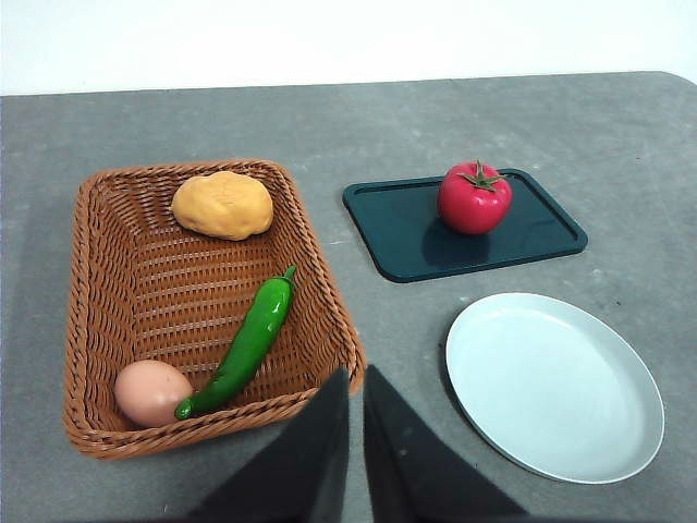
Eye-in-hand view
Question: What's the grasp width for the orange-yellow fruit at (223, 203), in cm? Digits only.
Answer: 6.3

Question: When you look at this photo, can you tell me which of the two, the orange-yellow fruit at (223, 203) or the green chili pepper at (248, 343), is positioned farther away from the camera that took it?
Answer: orange-yellow fruit

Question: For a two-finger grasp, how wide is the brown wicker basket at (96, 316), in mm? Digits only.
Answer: 198

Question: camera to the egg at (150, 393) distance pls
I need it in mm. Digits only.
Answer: 337

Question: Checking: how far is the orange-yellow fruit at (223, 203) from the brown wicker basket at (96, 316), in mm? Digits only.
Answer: 148

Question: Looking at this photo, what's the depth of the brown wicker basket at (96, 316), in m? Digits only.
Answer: 0.373

